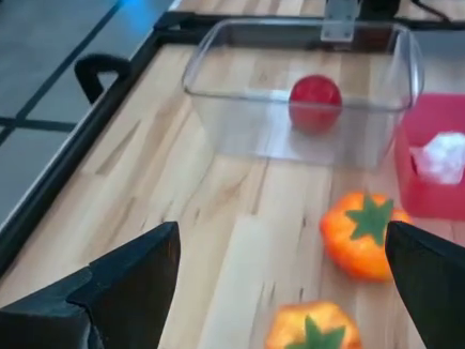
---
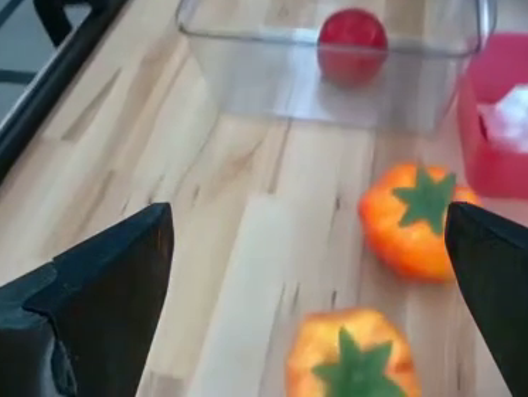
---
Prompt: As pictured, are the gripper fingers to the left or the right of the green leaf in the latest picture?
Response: Left.

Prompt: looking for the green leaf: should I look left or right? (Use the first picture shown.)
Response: Right.

